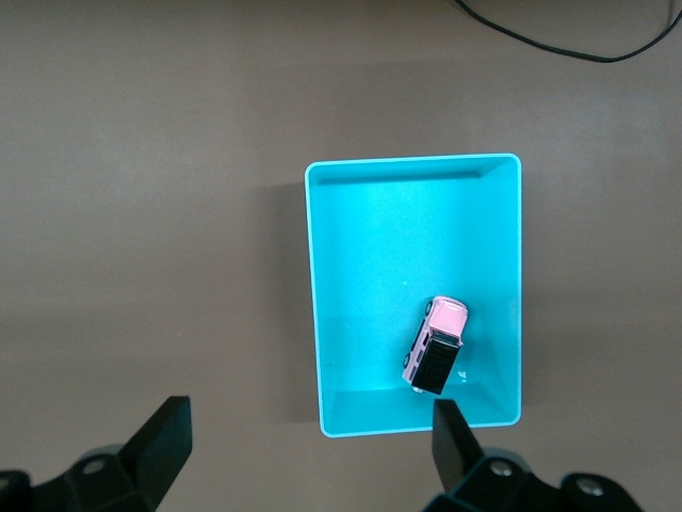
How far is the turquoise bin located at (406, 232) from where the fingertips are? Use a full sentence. Right now, the turquoise bin is 41.1 cm from the gripper tips.
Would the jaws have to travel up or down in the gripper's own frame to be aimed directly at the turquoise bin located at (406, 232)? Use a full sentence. In the end effector's frame, the vertical direction toward the turquoise bin located at (406, 232) is up.
